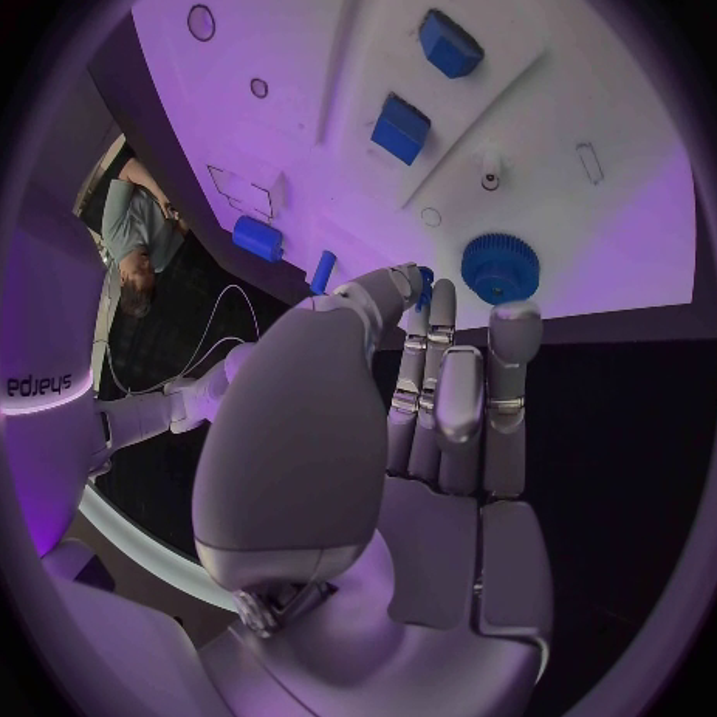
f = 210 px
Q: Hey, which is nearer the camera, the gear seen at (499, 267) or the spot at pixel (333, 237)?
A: the gear seen at (499, 267)
